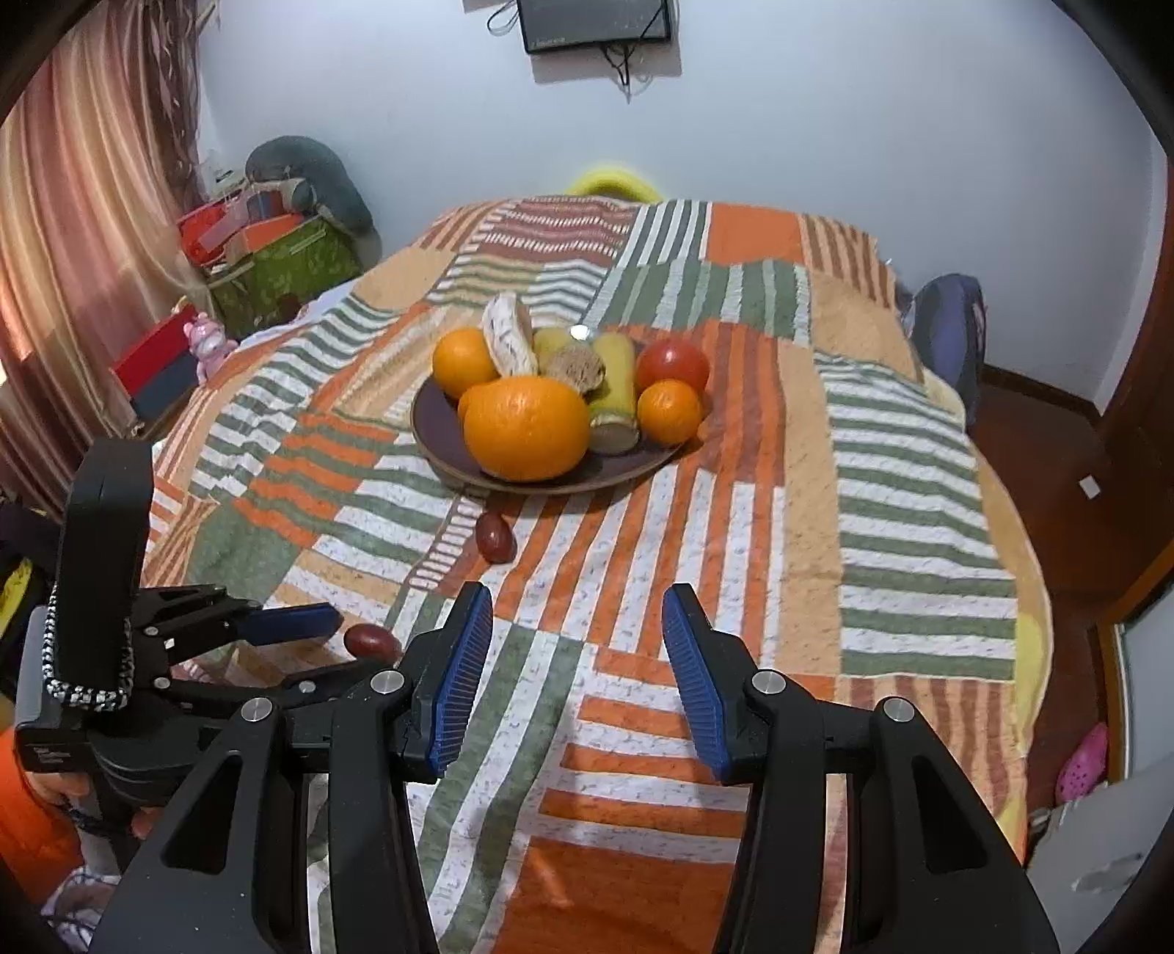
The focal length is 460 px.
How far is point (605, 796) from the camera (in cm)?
14.8
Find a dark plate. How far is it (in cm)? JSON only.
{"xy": [434, 415], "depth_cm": 29.9}
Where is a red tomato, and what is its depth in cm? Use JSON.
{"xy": [679, 359], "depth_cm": 26.9}
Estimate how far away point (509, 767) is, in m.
0.162
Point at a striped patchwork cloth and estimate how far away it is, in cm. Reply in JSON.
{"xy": [837, 525], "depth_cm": 22.2}
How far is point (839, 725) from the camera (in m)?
0.064
